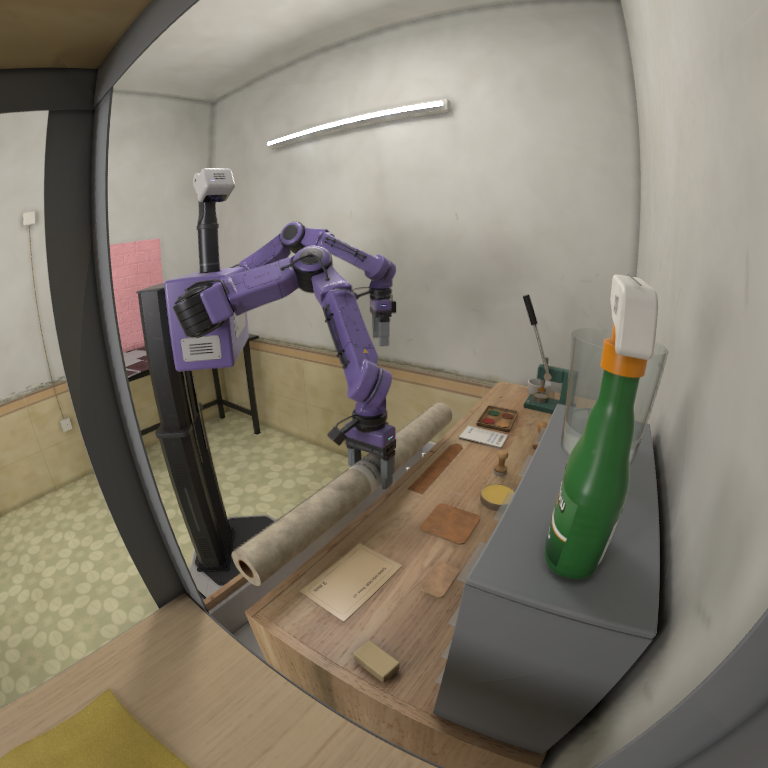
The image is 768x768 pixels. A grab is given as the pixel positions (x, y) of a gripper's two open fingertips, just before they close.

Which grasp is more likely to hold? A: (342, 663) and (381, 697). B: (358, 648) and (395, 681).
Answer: B

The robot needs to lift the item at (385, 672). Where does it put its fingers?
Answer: [[362, 675], [390, 652]]

